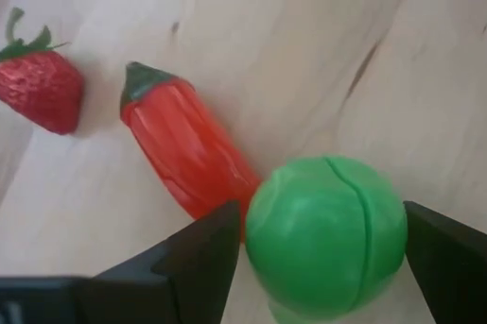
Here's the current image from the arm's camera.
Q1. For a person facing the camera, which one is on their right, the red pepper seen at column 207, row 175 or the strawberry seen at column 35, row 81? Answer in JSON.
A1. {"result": "the strawberry"}

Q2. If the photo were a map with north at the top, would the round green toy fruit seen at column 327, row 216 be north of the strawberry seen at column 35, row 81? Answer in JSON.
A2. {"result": "no"}

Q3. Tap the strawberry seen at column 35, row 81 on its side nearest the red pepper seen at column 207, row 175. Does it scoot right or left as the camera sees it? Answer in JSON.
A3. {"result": "left"}

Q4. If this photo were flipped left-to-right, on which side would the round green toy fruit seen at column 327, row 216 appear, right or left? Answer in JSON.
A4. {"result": "left"}

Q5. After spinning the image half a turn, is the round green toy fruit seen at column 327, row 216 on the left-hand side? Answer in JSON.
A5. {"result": "yes"}

